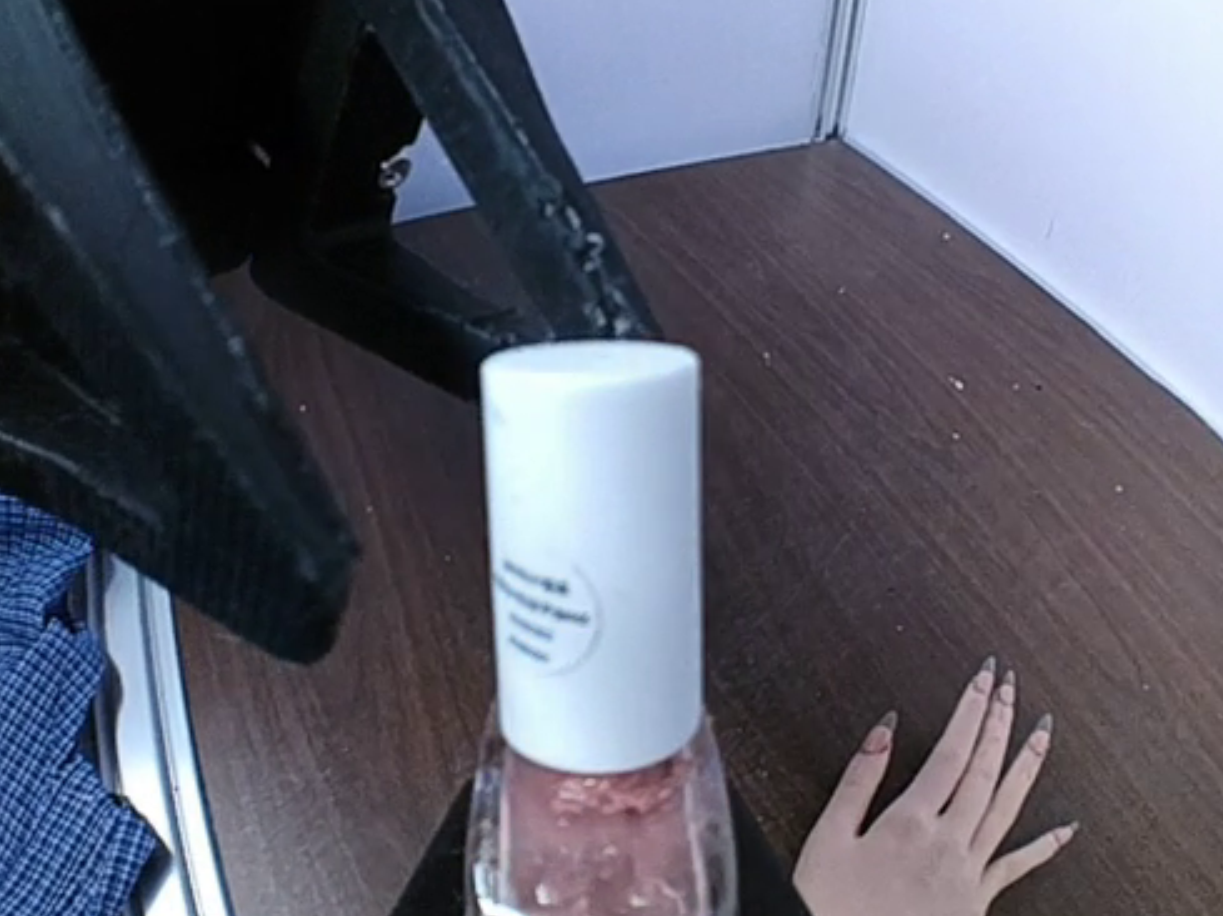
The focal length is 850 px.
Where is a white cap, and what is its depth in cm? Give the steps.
Pixel: (593, 551)
Edges: (491, 559), (701, 556)
Apparent size = √((701 - 491)² + (559 - 556)²) = 210 px
Real size ≈ 1.5 cm
Depth = focal length · real size / apparent size = 850 · 1.5 / 210 = 6.1 cm
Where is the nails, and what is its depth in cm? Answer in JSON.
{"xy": [989, 669], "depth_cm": 35.3}
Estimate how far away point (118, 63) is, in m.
0.094
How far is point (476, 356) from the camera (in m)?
0.106
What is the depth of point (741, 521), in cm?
47.4
